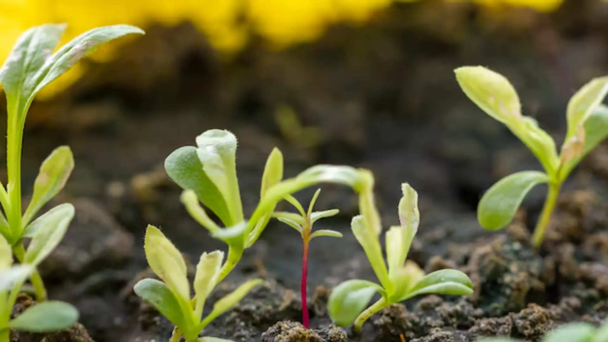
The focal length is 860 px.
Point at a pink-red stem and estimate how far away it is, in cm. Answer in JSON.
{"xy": [303, 286], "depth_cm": 16.4}
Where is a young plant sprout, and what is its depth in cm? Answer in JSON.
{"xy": [225, 192], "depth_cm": 15.1}
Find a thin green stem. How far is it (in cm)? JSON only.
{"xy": [545, 214], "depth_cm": 19.1}
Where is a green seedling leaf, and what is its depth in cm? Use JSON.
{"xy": [76, 53], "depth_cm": 15.9}
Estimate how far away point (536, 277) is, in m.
0.19
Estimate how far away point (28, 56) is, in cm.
16.5
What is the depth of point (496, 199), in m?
0.17
